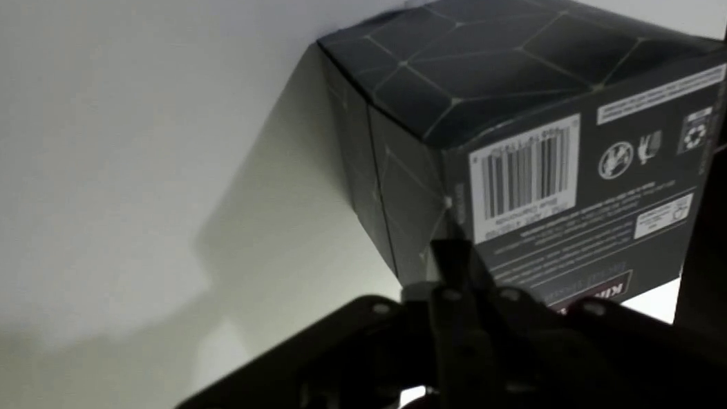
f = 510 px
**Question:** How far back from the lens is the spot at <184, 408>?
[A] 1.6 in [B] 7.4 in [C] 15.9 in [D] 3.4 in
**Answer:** D

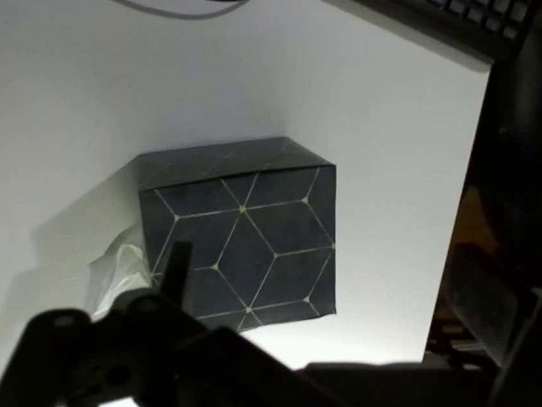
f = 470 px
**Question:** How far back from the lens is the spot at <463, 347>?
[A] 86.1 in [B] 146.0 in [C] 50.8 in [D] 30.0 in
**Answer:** C

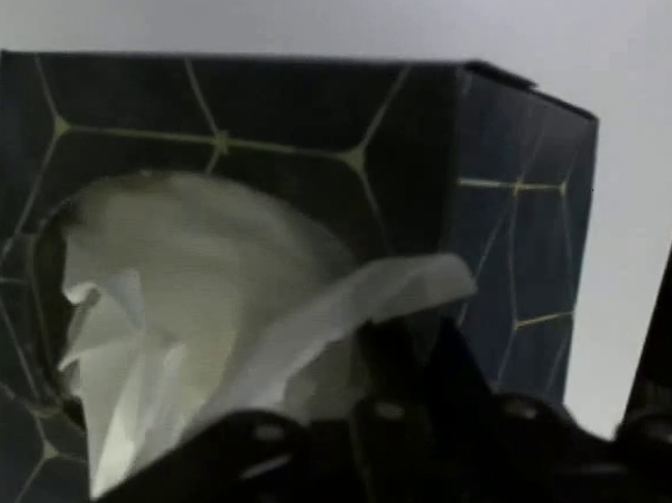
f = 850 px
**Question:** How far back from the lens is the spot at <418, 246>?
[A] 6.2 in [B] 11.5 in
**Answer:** A

